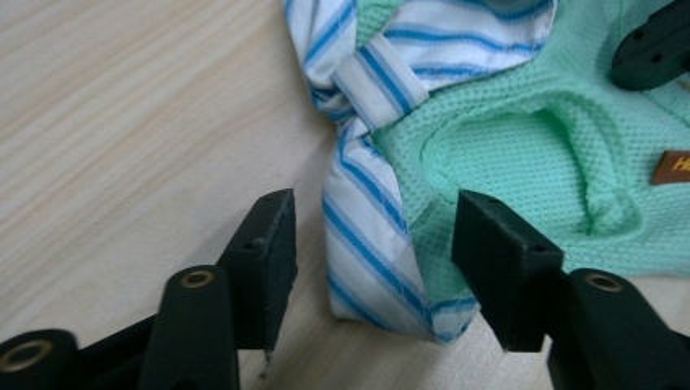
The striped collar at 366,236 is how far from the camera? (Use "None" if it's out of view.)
around 9.1 cm
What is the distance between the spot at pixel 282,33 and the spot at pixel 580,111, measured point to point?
around 11.7 cm
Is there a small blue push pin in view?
no
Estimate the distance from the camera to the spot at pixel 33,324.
around 10.2 cm
